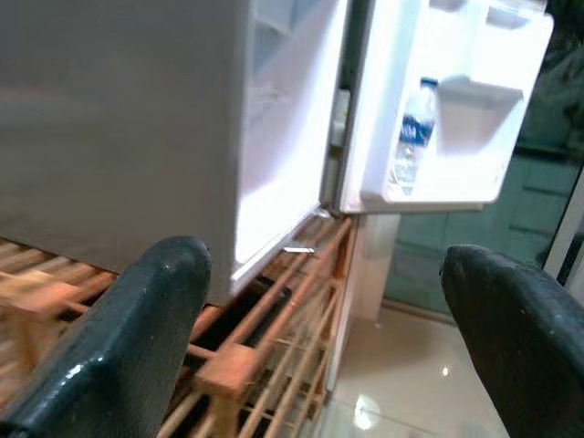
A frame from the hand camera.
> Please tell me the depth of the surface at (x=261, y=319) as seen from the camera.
43.7cm
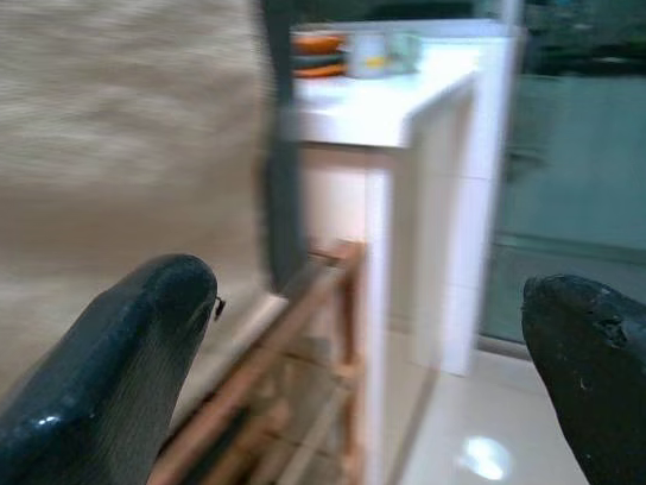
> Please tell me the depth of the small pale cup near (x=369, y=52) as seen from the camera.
86.7cm
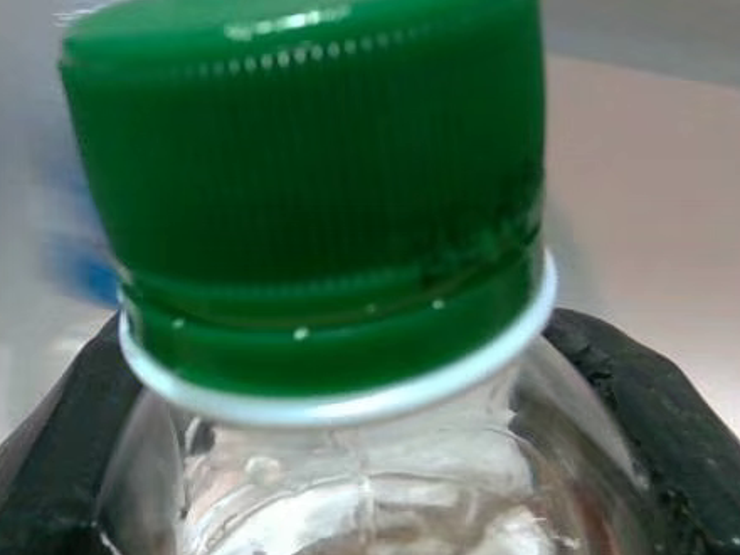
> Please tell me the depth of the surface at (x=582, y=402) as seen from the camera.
7.2cm
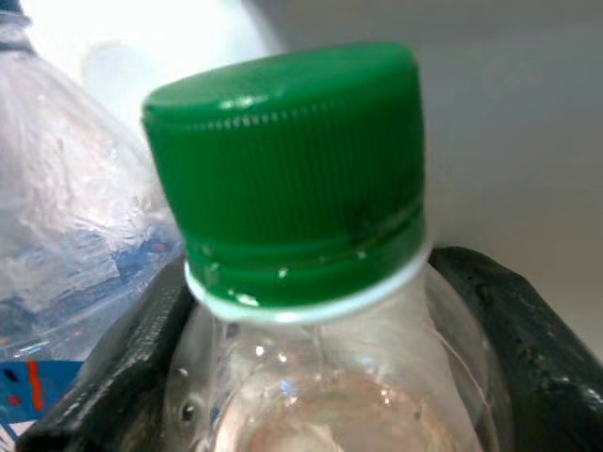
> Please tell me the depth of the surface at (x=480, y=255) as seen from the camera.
7.7cm
